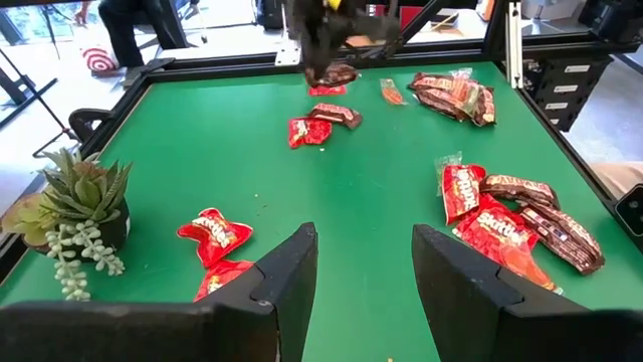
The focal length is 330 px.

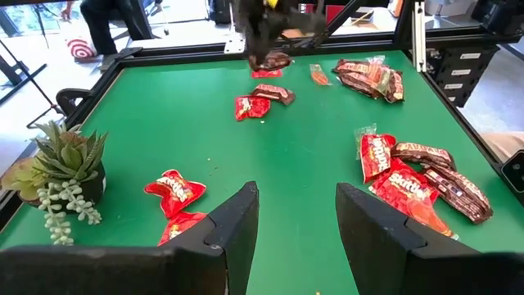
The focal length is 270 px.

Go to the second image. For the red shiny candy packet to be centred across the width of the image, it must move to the right.
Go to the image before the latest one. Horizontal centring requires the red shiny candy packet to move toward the right.
